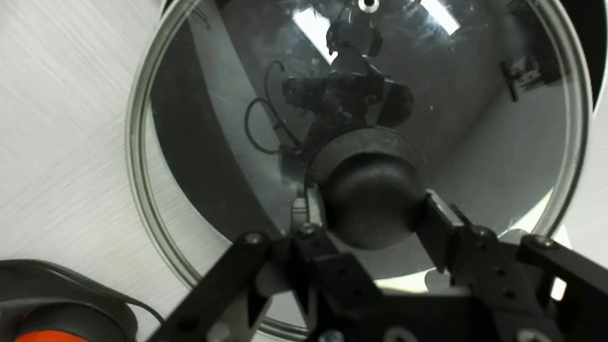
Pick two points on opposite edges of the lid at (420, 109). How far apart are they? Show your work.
Physical size ~ 25.6 cm
Edge pixels: (127, 151), (589, 86)
Size in the image = sqrt((589 - 127)**2 + (151 - 86)**2) = 467 px
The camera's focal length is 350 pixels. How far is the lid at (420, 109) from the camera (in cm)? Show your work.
Distance from the camera = focal length * physical size / size in the image = 350 * 25.6 / 467 = 19.2 cm
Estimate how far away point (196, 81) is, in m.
0.195
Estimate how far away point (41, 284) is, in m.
0.371
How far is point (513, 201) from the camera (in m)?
0.213
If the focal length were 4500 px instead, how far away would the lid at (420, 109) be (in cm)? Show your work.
Distance from the camera = focal length * physical size / size in the image = 4500 * 25.6 / 467 = 246.7 cm
